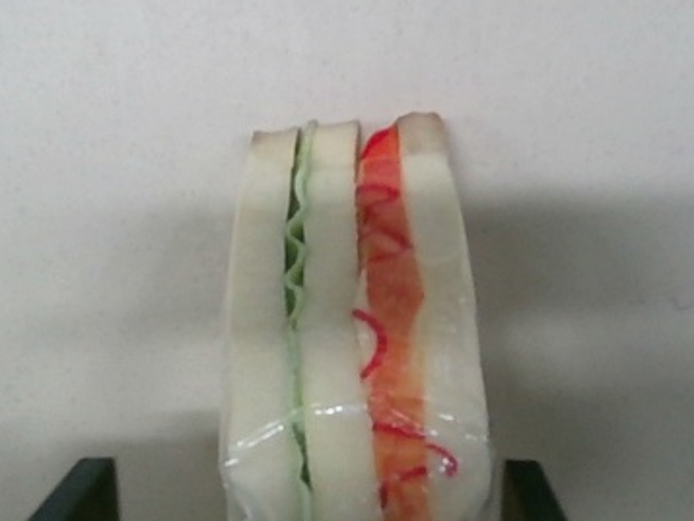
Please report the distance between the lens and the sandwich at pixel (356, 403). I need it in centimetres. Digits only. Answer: 13.7
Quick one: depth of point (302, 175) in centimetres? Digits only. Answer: 17.2
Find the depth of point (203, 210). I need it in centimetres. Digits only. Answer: 19.0
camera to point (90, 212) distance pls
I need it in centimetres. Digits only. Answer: 18.9
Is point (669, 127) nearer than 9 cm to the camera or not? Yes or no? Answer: No
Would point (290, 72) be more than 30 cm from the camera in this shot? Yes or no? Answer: No
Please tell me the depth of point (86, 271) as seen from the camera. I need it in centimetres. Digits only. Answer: 19.2
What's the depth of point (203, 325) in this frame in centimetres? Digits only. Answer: 19.6
